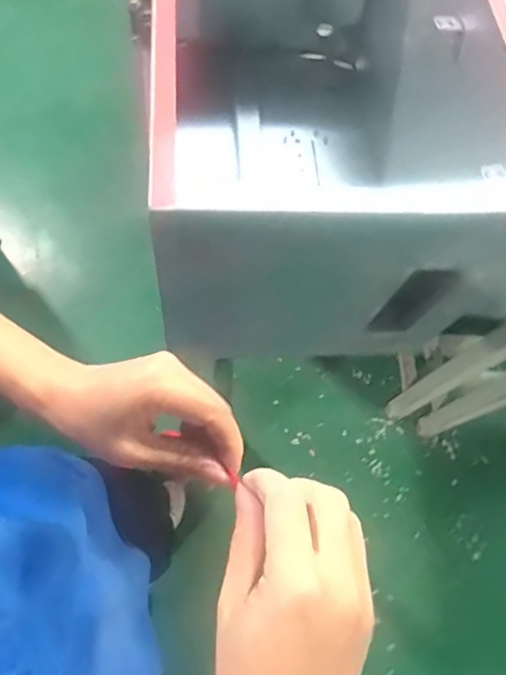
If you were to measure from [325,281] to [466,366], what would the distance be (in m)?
0.68

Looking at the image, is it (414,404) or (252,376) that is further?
(252,376)

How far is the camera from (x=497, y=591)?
1230mm

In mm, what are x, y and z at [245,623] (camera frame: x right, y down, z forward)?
(-4, 113, 212)

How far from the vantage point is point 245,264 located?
0.39 meters

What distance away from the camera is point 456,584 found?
123.7 cm

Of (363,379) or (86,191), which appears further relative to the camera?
(86,191)

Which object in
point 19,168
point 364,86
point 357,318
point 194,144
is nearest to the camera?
point 357,318

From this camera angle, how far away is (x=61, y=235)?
1.56m

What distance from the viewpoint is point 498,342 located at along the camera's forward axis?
88.4 centimetres

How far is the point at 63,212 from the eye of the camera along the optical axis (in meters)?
1.57

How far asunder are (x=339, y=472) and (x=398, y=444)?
172 millimetres

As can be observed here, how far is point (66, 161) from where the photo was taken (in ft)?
5.11

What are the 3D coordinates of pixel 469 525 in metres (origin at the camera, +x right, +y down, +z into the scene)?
(0.520, 0.446, 1.296)

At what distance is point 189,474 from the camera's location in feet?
0.90

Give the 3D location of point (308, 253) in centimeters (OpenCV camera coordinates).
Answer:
(4.2, -6.6, 38.1)

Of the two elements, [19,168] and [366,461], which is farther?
[19,168]

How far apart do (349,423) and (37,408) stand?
3.730 ft

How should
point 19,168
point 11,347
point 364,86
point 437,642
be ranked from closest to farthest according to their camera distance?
1. point 11,347
2. point 364,86
3. point 437,642
4. point 19,168

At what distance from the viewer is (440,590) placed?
4.034 ft

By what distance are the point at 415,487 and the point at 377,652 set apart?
0.37m

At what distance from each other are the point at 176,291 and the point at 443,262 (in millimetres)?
216

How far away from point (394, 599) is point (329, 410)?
0.44 metres
